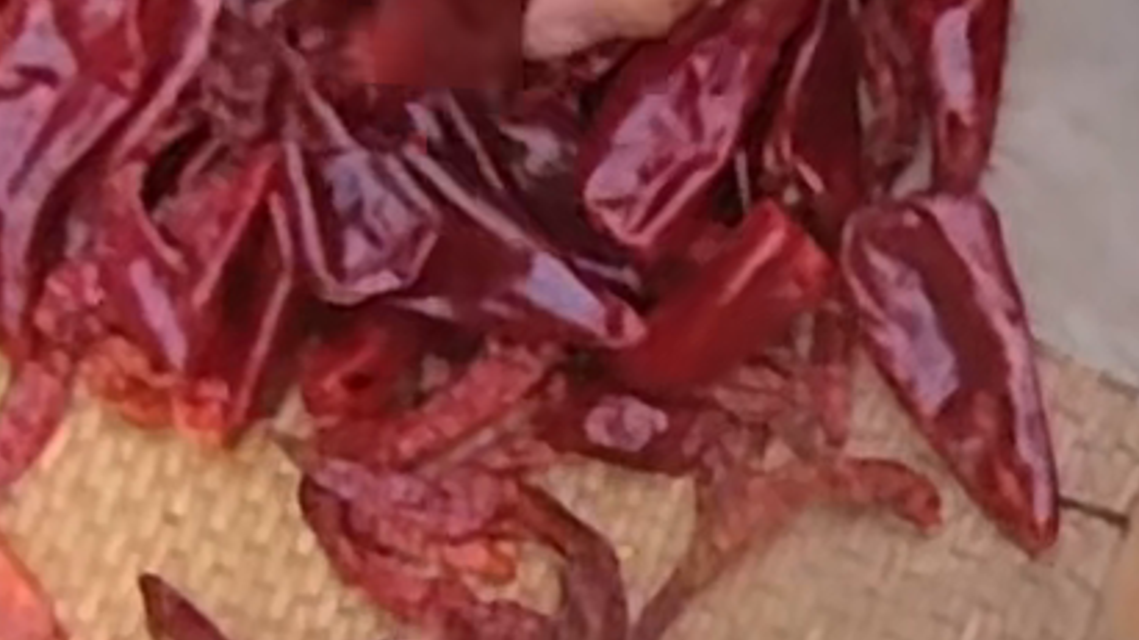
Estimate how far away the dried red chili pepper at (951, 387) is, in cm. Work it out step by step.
Edge pixels: (914, 193), (1026, 551)
True size ~ 8.2 cm
Apparent size = sqrt((1026 - 914)**2 + (551 - 193)**2) = 375 px
Focal length ~ 1860 px
Depth = focal length * true size / apparent size = 1860 * 8.2 / 375 = 40.7 cm
